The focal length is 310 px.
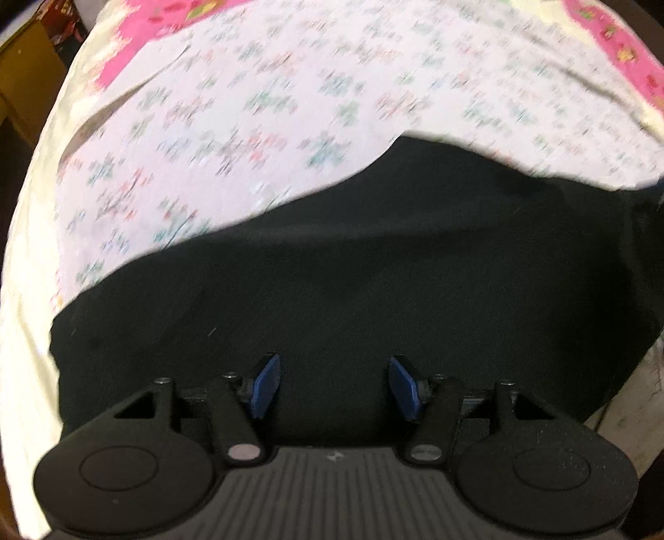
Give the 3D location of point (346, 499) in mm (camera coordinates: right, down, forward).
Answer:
(2, 38, 45)

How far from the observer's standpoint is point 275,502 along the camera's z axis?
44 millimetres

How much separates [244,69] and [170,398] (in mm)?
280

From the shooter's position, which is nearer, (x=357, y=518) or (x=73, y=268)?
(x=357, y=518)

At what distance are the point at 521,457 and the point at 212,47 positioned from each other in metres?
0.397

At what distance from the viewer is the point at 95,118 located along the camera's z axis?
20.5 cm

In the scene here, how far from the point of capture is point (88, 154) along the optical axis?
206 millimetres

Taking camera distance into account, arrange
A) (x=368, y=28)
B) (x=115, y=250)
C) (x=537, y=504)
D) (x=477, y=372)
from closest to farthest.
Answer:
(x=537, y=504), (x=477, y=372), (x=115, y=250), (x=368, y=28)

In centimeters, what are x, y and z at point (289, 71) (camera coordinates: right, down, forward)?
(-4.1, -19.6, 23.2)

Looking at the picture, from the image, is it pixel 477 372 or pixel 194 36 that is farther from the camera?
pixel 194 36

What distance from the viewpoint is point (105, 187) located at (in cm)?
20.3

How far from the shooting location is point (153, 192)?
0.675 feet

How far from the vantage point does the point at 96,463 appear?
0.042 metres

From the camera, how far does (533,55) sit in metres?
0.287

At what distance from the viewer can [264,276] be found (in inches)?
6.04

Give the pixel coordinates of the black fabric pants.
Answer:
[352,266]

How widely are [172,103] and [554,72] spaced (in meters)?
0.499

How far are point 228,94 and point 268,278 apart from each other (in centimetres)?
19.3
